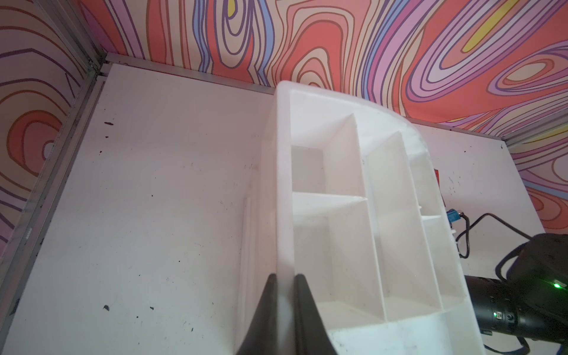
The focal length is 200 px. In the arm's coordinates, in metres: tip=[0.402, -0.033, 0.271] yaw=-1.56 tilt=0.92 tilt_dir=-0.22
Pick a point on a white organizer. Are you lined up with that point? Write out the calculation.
White organizer: pixel (338, 201)
Going straight down, the gripper lands at: (285, 286)
Error right in the image ~ 0.050 m
Error up in the image ~ 0.051 m
Image right, in the arm's axes = (cos(yaw), sin(yaw)) = (cos(-1.56), sin(-1.56)) = (0.011, -1.000)
Image up, in the arm's axes = (-sin(yaw), cos(yaw)) = (1.000, 0.011)
Move = error right * image right + error up * image up = 0.050 * (0.011, -1.000) + 0.051 * (1.000, 0.011) = (0.052, -0.049) m
New position = tip + move = (0.402, -0.033) + (0.052, -0.049) = (0.454, -0.082) m
Length of the move = sqrt(0.052**2 + (-0.049)**2) = 0.071 m
Lined up (within 0.02 m)? 0.071 >= 0.02, so no
